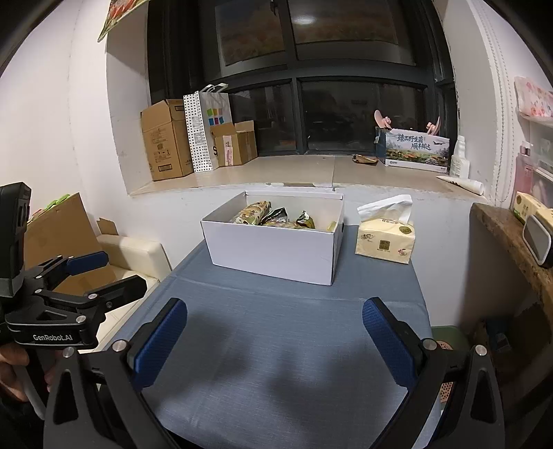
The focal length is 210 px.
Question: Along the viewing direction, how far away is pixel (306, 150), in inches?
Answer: 41.5

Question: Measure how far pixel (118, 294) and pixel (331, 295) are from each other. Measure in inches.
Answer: 13.7

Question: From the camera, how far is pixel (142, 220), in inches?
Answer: 34.8

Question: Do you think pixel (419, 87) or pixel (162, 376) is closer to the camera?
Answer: pixel (162, 376)

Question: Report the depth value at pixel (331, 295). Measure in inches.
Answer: 14.9

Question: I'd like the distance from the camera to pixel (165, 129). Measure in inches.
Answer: 31.5

